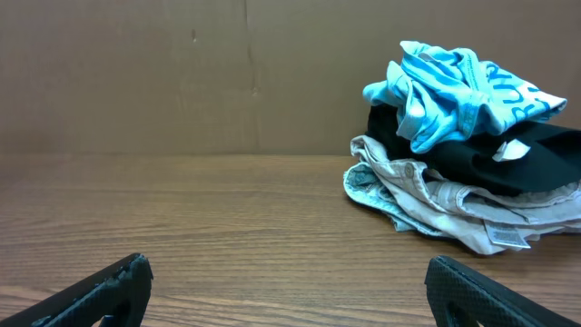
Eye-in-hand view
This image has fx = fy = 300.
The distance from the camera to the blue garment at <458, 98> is 31.2 centimeters.
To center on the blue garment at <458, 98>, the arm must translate right.
